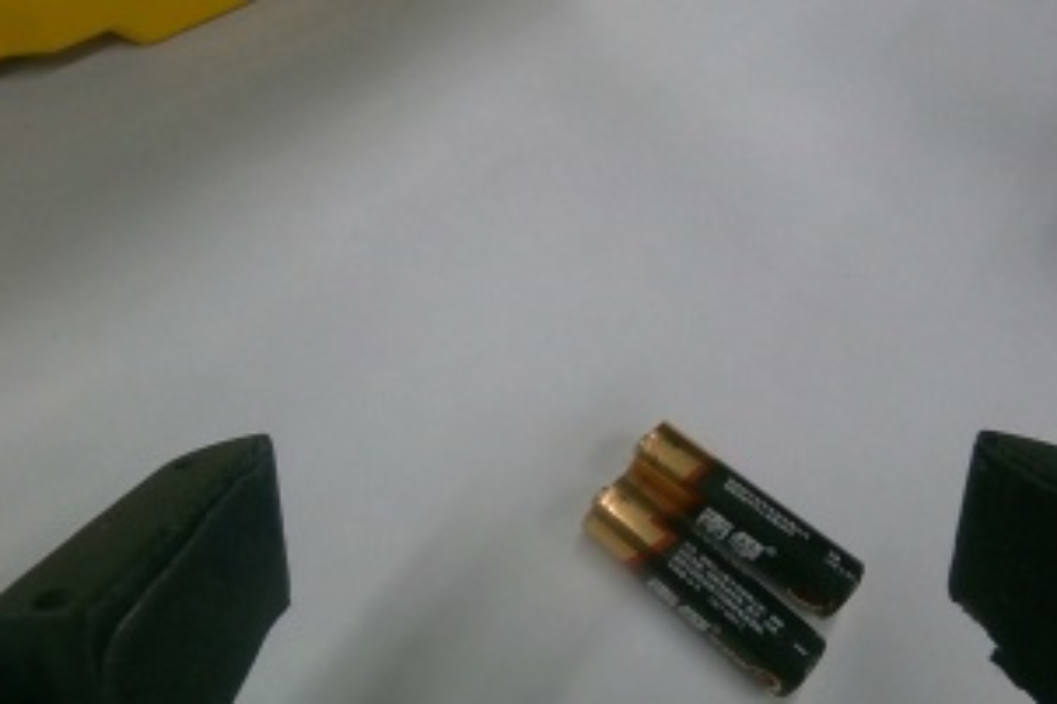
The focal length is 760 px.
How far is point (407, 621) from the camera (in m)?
0.140
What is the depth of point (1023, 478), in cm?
8.2
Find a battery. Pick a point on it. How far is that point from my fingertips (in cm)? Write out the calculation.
Where the fingertips would meet: at (607, 471), depth ≈ 11.4 cm
Battery: at (726, 604), depth ≈ 14.3 cm
Ahead = object depth - fingertip depth = 14.3 - 11.4 = 2.9 cm
Right of the fingertips ≈ 2.5 cm
Down from the fingertips ≈ 2.7 cm
Distance = sqrt(ahead^2 + right^2 + down^2) = sqrt(2.9^2 + 2.5^2 + 2.7^2) = 4.7 cm
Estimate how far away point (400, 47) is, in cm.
22.0
